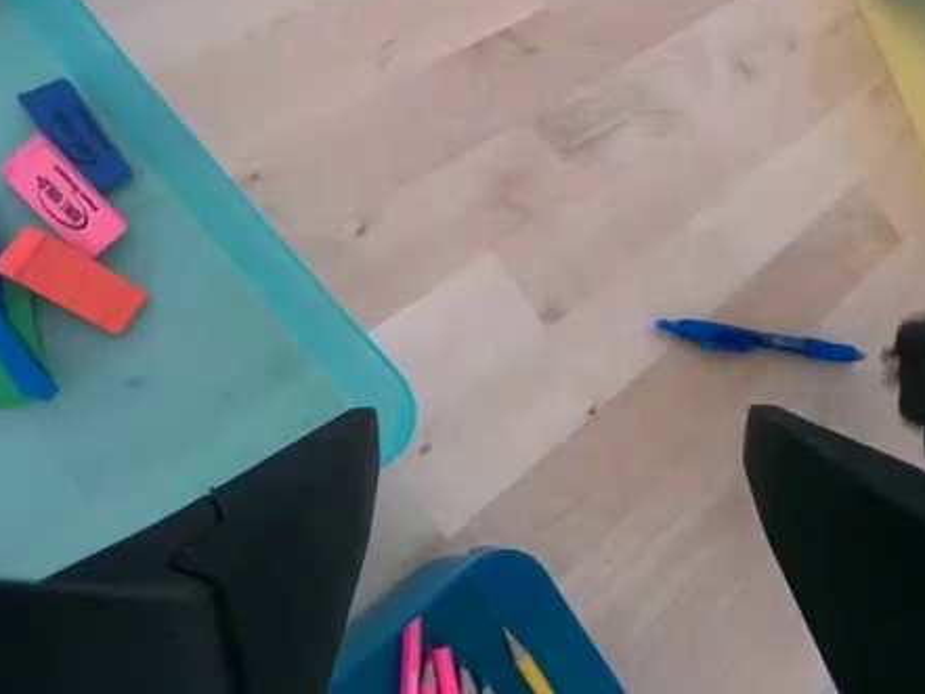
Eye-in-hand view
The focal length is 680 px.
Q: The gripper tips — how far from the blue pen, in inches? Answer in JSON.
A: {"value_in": 12}
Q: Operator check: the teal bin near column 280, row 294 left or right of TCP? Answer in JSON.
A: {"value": "left"}
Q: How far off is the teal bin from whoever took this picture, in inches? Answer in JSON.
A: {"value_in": 11}
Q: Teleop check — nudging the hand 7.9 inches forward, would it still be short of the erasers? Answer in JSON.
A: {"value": false}
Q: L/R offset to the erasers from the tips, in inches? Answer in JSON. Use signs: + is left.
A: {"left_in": 7}
